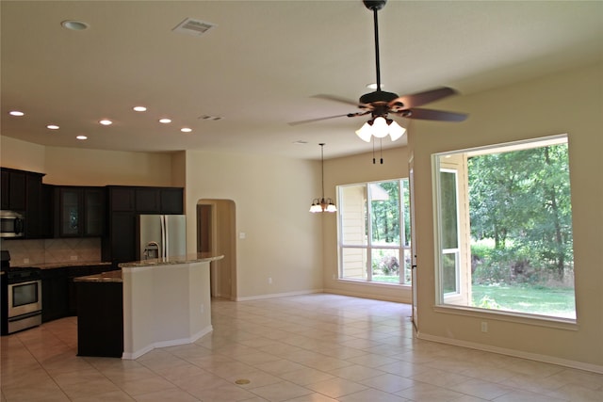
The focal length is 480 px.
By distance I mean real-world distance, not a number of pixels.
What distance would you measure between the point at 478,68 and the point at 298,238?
6594 millimetres

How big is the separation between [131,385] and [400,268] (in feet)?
20.0

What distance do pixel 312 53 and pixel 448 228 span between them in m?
3.10

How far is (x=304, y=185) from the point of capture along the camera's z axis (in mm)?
10977

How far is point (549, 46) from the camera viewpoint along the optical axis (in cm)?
428

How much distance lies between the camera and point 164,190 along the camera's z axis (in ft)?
29.7

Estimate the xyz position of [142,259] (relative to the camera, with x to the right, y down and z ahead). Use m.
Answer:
(-2.82, 1.04, 8.54)

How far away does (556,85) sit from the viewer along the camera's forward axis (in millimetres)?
5051

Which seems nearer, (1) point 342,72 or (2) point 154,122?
(1) point 342,72

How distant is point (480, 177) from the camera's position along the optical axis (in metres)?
6.00

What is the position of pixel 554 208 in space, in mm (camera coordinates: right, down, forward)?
(2756, 82, 5242)

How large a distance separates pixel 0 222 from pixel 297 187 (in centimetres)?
580

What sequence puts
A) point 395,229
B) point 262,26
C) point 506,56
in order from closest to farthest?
1. point 262,26
2. point 506,56
3. point 395,229

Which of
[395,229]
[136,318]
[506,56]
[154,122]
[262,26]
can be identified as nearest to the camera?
[262,26]

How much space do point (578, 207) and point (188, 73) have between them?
4.17 metres

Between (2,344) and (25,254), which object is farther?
(25,254)

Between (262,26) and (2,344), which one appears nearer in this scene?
(262,26)

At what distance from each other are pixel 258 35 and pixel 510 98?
3.10m

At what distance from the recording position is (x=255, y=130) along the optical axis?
301 inches

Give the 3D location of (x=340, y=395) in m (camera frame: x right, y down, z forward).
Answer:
(0.34, 1.70, 4.19)

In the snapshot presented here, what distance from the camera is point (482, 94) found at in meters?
5.64

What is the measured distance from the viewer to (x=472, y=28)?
387 cm

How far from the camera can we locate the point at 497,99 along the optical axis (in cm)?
552
